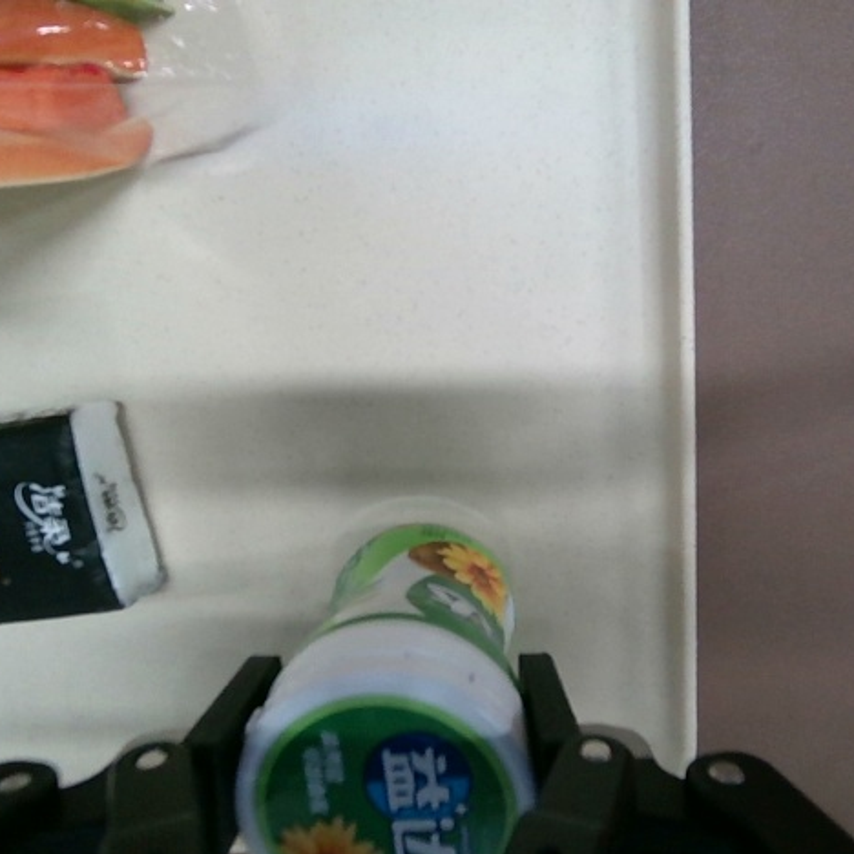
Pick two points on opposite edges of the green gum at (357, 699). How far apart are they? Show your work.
Actual size ≈ 4.4 cm
Opposite edges: (265, 699), (520, 699)
Apparent size = 520 − 265 = 255 px
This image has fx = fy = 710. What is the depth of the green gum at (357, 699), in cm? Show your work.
Depth = focal length × actual size ÷ apparent size = 710 × 4.4 ÷ 255 = 12.3 cm
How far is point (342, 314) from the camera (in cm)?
18.5
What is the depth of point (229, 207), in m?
0.181
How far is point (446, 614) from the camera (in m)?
0.139
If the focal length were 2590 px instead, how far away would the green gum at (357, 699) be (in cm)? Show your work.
Depth = focal length × actual size ÷ apparent size = 2590 × 4.4 ÷ 255 = 44.7 cm
